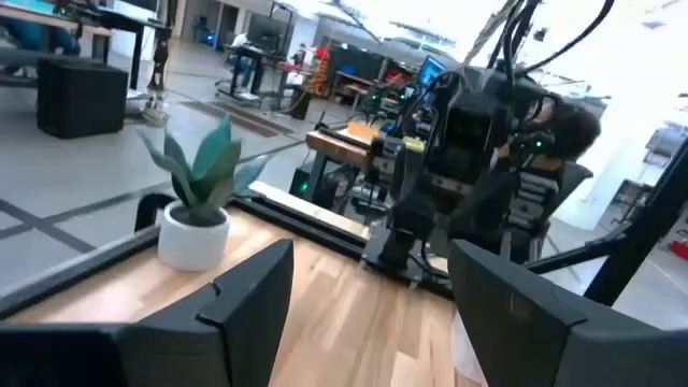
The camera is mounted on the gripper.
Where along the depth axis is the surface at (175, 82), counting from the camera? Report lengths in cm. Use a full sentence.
In camera coordinates, the surface at (175, 82) has a depth of 523.0 centimetres.
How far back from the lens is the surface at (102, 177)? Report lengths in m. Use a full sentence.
The estimated depth of the surface at (102, 177) from the camera is 2.416 metres.
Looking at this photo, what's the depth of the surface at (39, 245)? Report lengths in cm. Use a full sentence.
The distance from the camera to the surface at (39, 245) is 165.4 centimetres.
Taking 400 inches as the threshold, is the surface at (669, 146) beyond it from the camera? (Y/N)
N.
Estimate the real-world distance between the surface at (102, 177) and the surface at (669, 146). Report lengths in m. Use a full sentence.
The distance of the surface at (102, 177) from the surface at (669, 146) is about 5.905 metres.
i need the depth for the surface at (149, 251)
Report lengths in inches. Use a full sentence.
From where the picture was taken, the surface at (149, 251) is about 21.6 inches away.
